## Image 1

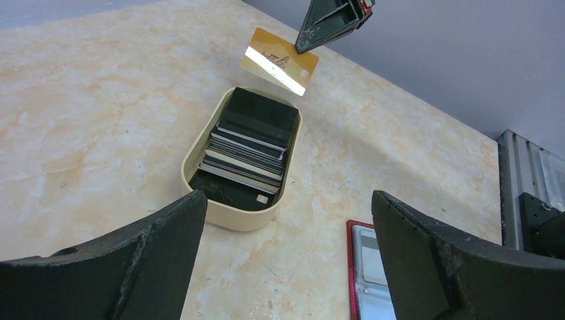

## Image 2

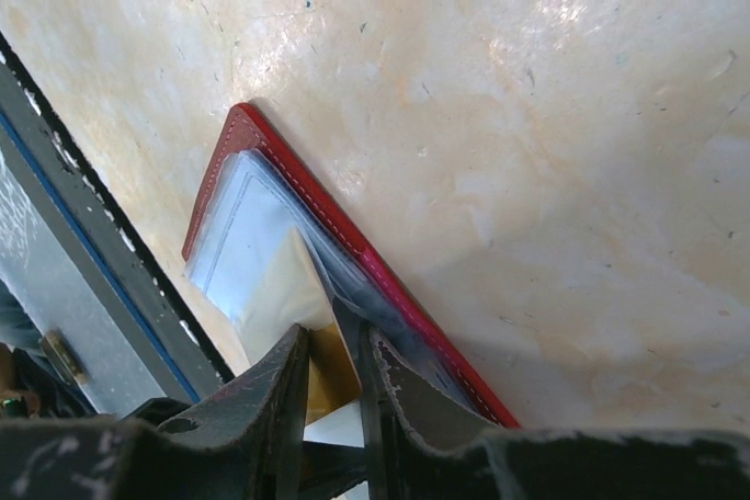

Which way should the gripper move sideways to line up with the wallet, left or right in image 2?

Left

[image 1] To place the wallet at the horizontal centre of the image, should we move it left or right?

Left

